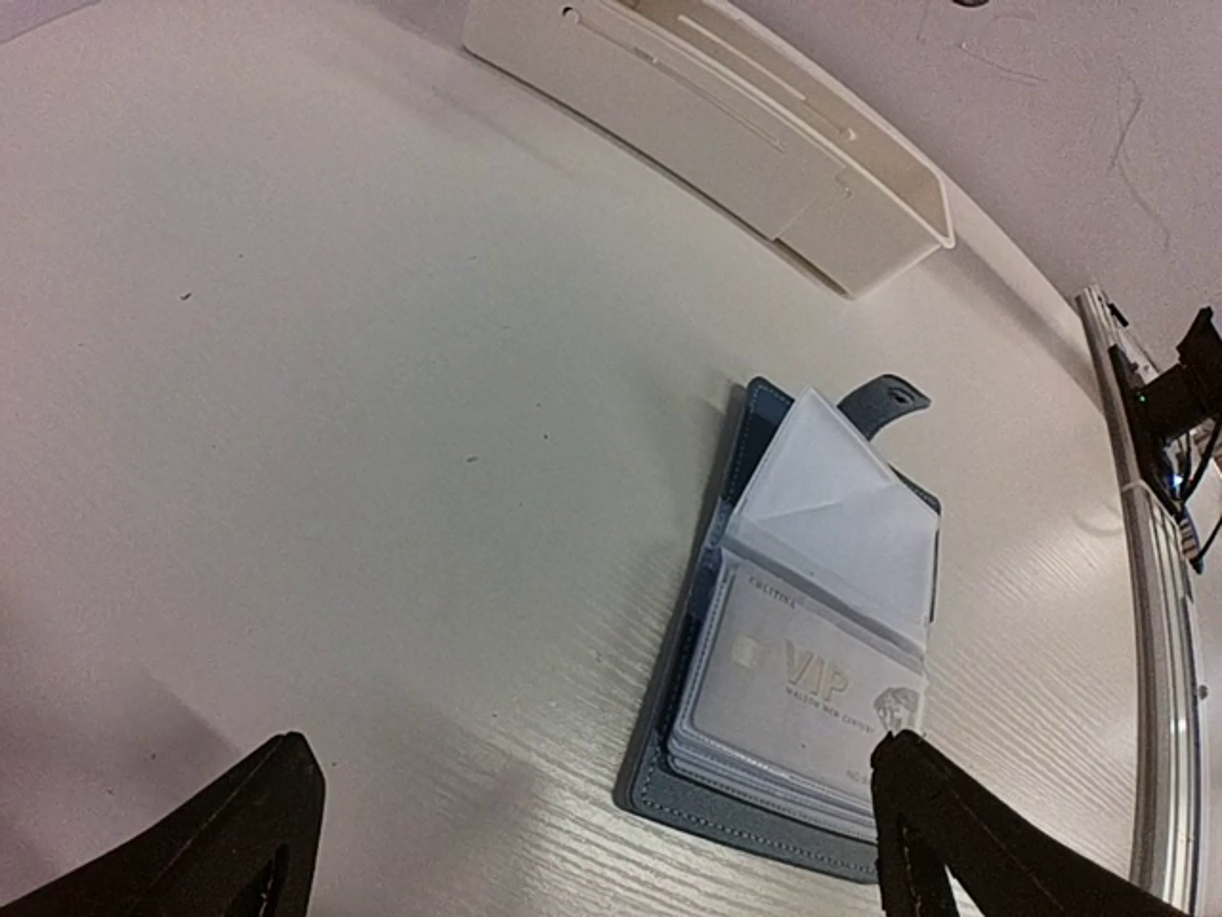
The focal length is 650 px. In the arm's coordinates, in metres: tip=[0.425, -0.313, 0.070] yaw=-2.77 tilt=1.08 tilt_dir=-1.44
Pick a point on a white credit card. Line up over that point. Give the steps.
White credit card: at (795, 692)
Where the gripper would land: (486, 797)
Gap right in the picture ≈ 0.087 m
Gap up in the picture ≈ 0.031 m
Picture right, in the arm's axes = (cos(yaw), sin(yaw)) = (cos(-2.77), sin(-2.77)) = (-0.932, -0.363)
Picture up, in the arm's axes = (-sin(yaw), cos(yaw)) = (0.363, -0.932)
Move = gap right × picture right + gap up × picture up = 0.087 × (-0.932, -0.363) + 0.031 × (0.363, -0.932) = (-0.070, -0.060) m
Target = tip + move = (0.425, -0.313) + (-0.070, -0.060) = (0.355, -0.373) m
Length of the move = √((-0.070)² + (-0.060)²) = 0.092 m
Lined up before the move (within 0.02 m)? 0.092 ≥ 0.02, so no
